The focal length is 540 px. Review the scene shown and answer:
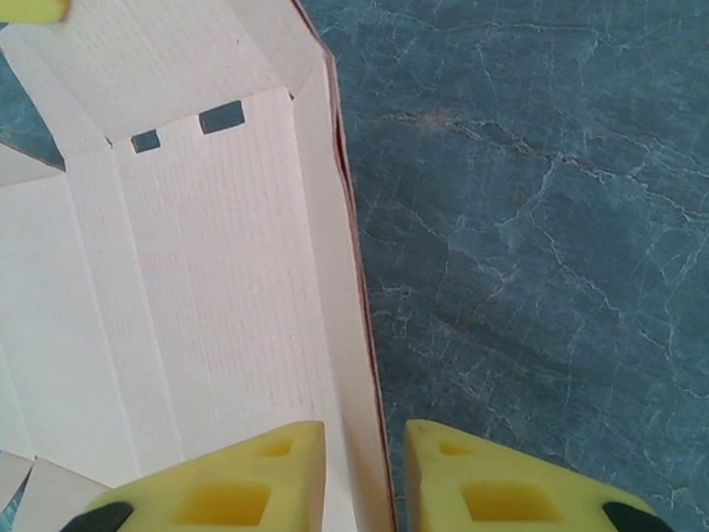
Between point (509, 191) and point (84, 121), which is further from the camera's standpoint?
point (509, 191)

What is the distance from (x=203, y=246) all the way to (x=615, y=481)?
194 millimetres

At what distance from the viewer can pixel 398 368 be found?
25.4 centimetres

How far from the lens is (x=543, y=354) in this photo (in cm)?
23.7

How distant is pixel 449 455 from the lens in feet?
0.255

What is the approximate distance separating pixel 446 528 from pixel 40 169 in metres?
0.195

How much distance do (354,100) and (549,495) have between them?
0.784 feet

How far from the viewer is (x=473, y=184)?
0.835 ft

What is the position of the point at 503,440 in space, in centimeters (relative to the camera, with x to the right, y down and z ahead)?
(6.6, 7.7, 23.7)

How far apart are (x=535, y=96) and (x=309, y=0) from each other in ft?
0.447

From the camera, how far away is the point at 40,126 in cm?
32.9

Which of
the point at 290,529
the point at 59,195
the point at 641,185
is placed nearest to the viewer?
the point at 290,529

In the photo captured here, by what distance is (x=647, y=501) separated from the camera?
8.64 inches

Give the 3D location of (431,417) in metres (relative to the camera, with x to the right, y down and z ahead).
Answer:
(0.035, 0.069, 0.247)

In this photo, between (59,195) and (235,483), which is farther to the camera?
(59,195)

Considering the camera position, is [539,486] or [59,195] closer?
[539,486]

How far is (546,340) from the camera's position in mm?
237

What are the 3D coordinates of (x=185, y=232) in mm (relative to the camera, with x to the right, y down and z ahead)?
(-47, -9, 149)

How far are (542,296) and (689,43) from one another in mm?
134

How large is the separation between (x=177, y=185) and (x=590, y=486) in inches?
4.72

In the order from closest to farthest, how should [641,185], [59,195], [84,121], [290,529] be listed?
[290,529] < [84,121] < [59,195] < [641,185]

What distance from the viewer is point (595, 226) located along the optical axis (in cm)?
23.7

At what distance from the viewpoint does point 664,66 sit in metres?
0.237
